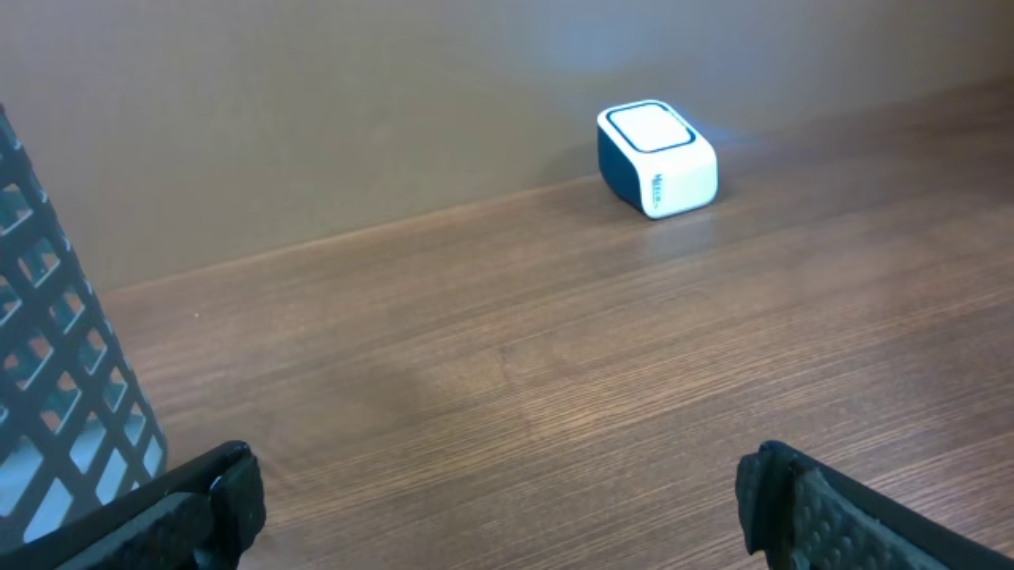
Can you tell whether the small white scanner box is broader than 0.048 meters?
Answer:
Yes.
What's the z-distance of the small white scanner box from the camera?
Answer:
Approximately 0.50 meters.
